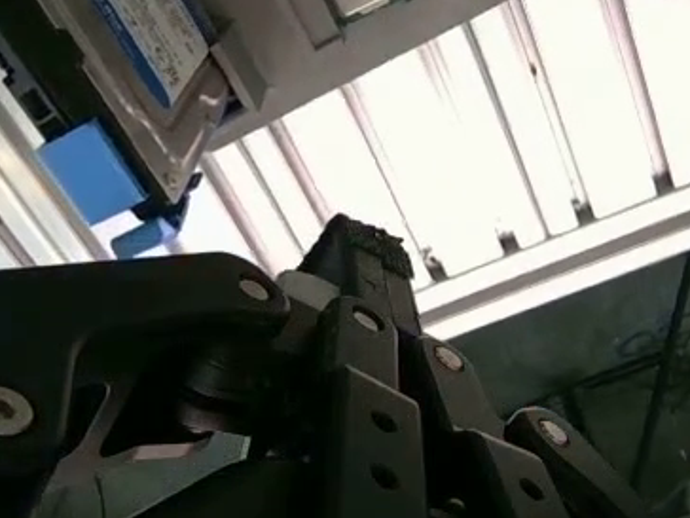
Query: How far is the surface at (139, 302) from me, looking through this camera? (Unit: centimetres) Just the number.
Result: 10
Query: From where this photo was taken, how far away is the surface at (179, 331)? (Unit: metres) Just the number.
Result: 0.10
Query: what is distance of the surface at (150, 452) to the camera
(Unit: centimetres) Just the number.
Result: 10
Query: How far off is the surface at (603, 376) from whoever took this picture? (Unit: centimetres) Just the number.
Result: 143
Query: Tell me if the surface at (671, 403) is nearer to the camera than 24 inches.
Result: No
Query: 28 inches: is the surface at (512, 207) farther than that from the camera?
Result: No
